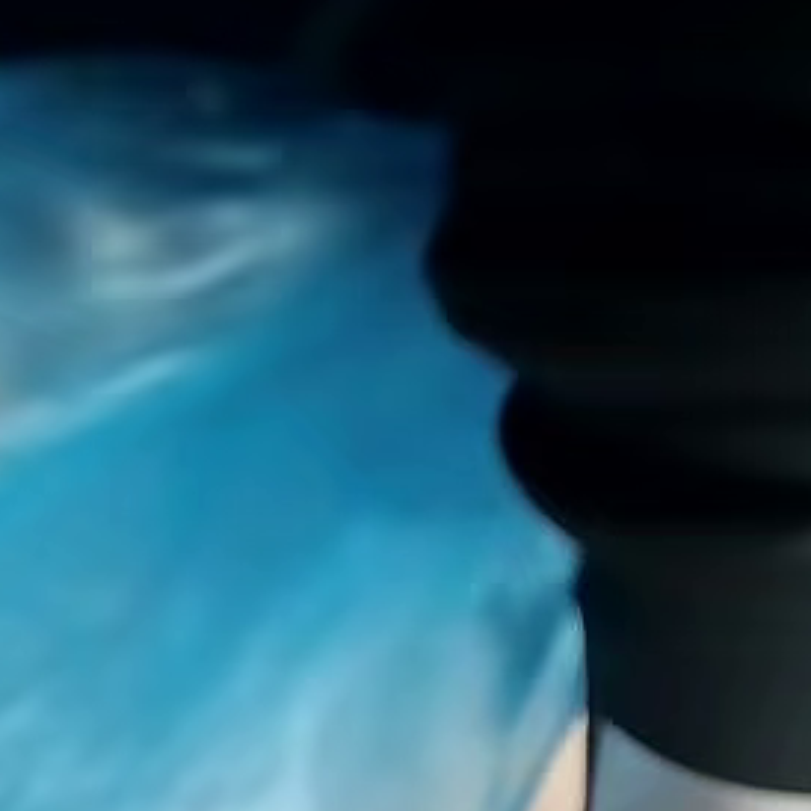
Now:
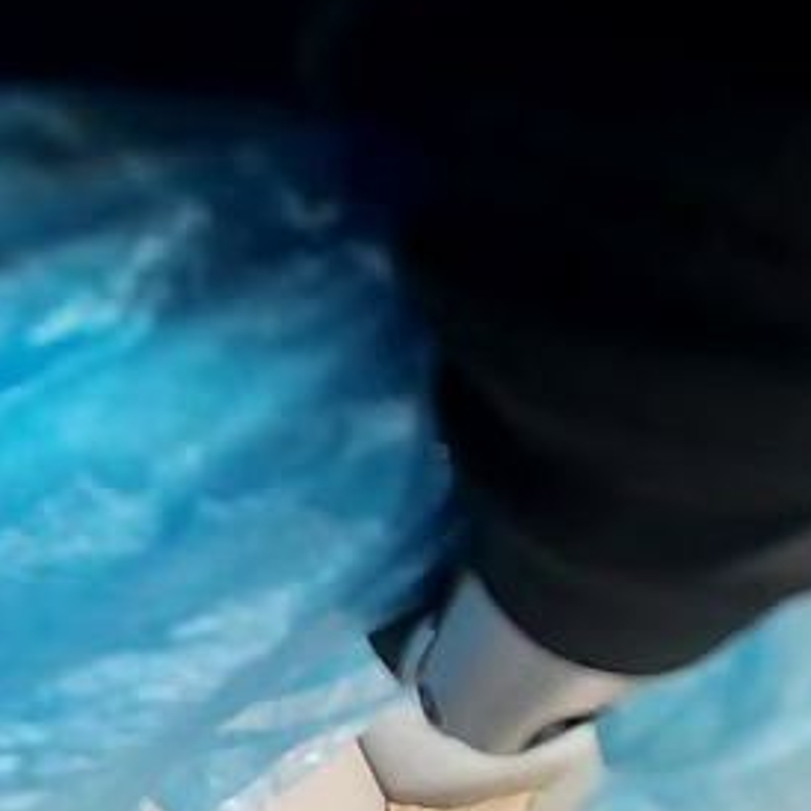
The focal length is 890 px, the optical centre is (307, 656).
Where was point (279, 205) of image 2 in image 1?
moved
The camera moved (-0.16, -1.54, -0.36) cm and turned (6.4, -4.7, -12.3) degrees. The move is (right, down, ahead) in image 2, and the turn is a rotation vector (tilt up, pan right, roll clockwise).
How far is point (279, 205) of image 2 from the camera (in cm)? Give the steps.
Match in image 1: it moved, so can't triangulate
Depth ≈ 6.7 cm
